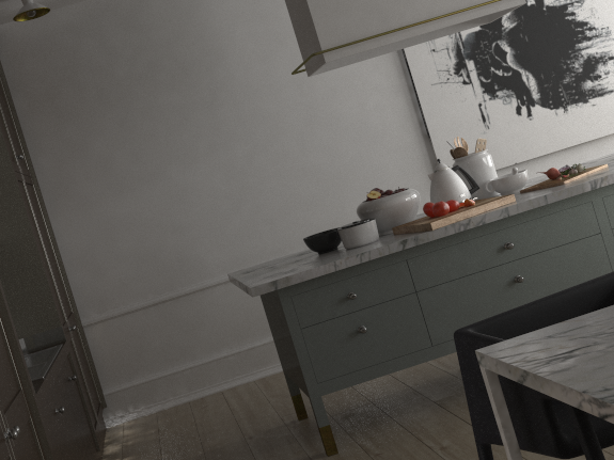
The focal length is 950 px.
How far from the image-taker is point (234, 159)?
5477 millimetres

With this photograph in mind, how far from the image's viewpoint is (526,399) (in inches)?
87.1

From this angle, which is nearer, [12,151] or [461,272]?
[461,272]

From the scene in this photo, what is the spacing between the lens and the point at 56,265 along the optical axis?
17.0ft

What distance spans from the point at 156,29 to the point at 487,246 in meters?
2.54

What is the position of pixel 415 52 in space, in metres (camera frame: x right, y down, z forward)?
(0.63, -1.04, 5.62)

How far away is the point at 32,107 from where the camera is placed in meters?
5.26

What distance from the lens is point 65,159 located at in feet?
17.4

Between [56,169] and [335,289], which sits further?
[56,169]

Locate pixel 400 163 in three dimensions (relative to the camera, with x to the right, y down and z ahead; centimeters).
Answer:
(55, -39, 565)

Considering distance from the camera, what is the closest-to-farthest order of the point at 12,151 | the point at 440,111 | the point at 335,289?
the point at 335,289 < the point at 12,151 < the point at 440,111

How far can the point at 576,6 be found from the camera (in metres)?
5.79

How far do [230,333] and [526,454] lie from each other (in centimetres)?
260

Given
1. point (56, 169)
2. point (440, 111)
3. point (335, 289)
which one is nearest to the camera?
point (335, 289)

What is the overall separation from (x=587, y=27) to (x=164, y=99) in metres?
2.55

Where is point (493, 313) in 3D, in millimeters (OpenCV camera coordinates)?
(725, 325, 3801)

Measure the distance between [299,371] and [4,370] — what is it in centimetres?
134

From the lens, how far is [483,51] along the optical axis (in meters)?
5.69

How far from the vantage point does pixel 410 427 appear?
12.4 ft

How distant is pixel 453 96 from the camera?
18.6 feet

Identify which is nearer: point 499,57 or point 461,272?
point 461,272

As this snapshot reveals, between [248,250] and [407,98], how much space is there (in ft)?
4.26

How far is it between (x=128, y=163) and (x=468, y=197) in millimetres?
2124
